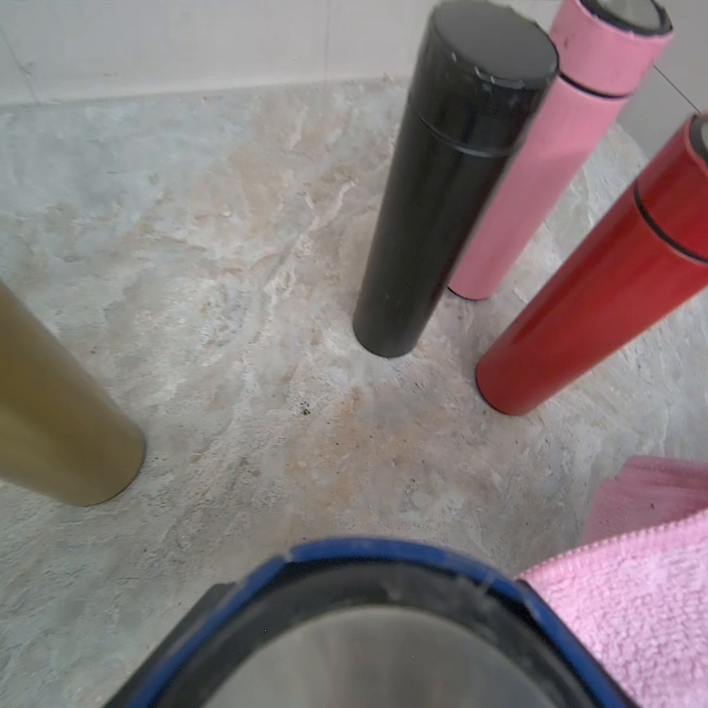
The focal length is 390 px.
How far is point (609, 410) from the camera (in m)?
0.374
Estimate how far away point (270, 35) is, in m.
0.462
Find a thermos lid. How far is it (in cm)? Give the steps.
Location: (487, 67)
Edges: (422, 44), (537, 106)
Span in pixels = √((537 − 422)² + (106 − 44)²) = 131 px
Actual span ≈ 5.6 cm
Distance = focal length × actual span ÷ span in pixels = 390 × 5.6 ÷ 131 = 16.7 cm
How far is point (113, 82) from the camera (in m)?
0.436
